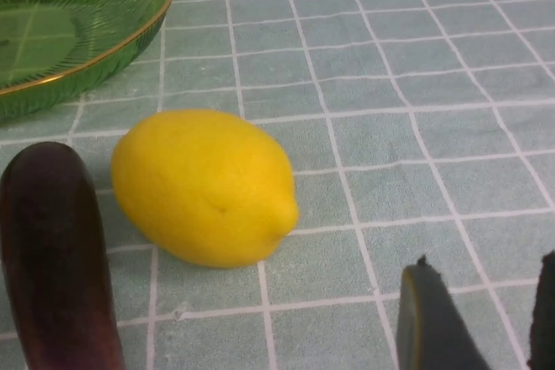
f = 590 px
A gripper closing on the lemon at [203, 187] needs an opening of about 8 centimetres.
The lemon at [203, 187] sits 23 centimetres from the camera.
